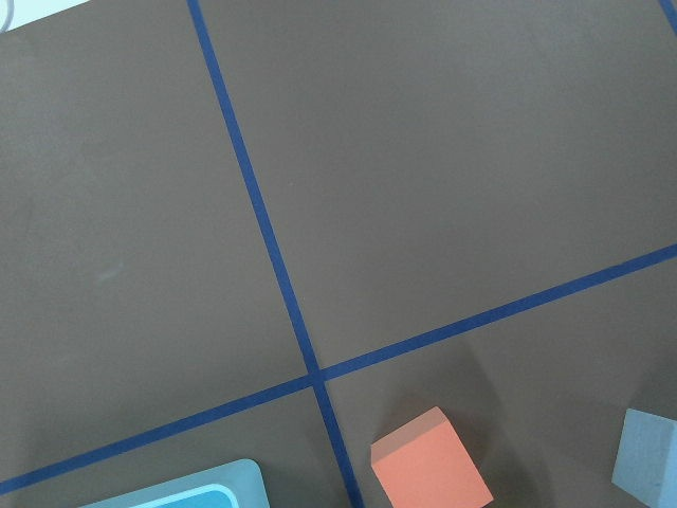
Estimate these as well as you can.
Query: Taking depth into account, what's the distance between the surface at (455, 313) and the surface at (203, 330)?
Result: 8.5 inches
Query: Quick one: depth of the surface at (235, 120)?
Result: 17.6 inches
Query: Find the real distance, not the image one, between the surface at (666, 322) and the surface at (514, 453).
Result: 6.5 inches
